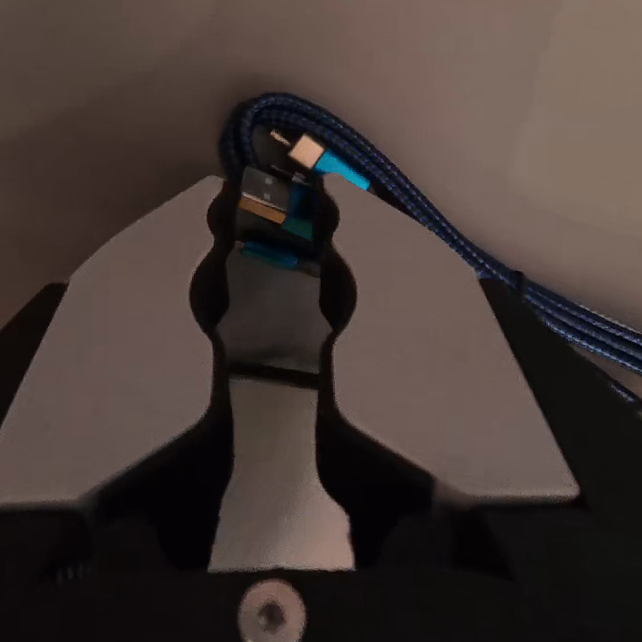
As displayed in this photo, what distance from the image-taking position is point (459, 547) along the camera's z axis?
0.237ft

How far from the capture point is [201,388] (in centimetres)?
7.9

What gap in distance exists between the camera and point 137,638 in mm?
54

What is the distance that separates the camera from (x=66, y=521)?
6.6 centimetres

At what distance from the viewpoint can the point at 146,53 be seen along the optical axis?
141 millimetres

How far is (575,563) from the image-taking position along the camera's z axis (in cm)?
6.5

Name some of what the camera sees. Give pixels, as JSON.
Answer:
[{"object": "coiled blue braided cable", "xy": [560, 318]}]

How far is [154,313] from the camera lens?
0.089 m

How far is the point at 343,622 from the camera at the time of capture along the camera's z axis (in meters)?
0.056
